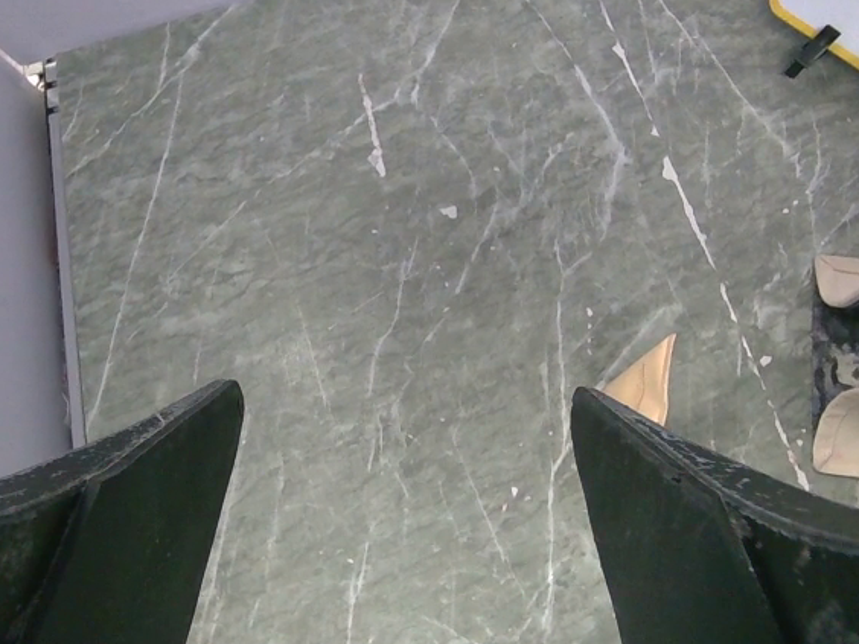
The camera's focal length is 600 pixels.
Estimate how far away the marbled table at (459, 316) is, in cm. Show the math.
True span ≈ 57.3 cm
Opposite edges: (76, 316), (809, 316)
Apparent span = 809 − 76 = 733 px
Distance from the camera = focal length × true span ÷ apparent span = 600 × 57.3 ÷ 733 = 46.9 cm
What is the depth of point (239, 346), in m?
0.471
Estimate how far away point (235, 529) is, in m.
0.435
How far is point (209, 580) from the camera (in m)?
0.427
